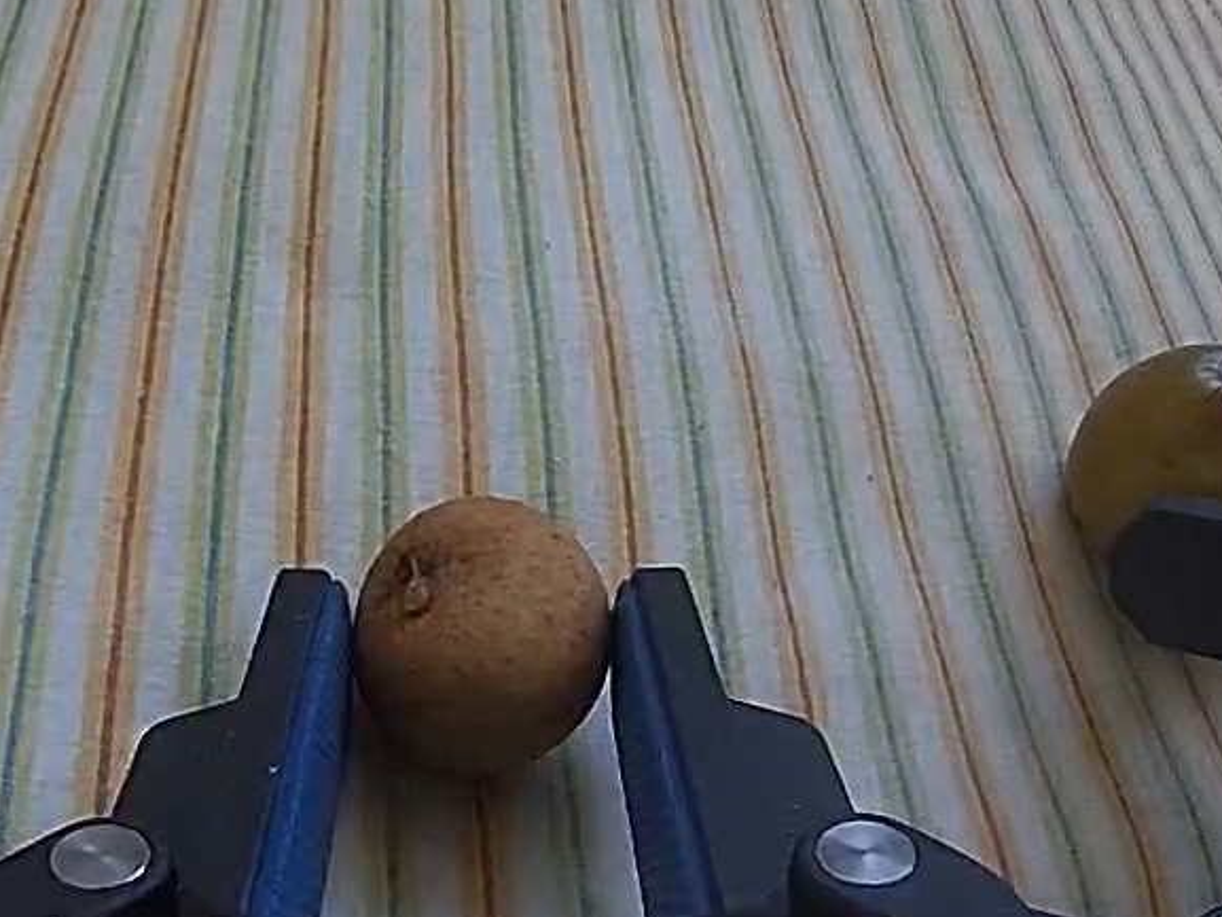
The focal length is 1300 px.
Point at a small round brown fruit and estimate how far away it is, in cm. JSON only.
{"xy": [477, 619], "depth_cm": 11.2}
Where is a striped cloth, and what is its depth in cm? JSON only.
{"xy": [87, 121], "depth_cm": 16.8}
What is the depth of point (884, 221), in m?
0.186
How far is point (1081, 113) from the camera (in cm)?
21.3
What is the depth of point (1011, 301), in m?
0.180
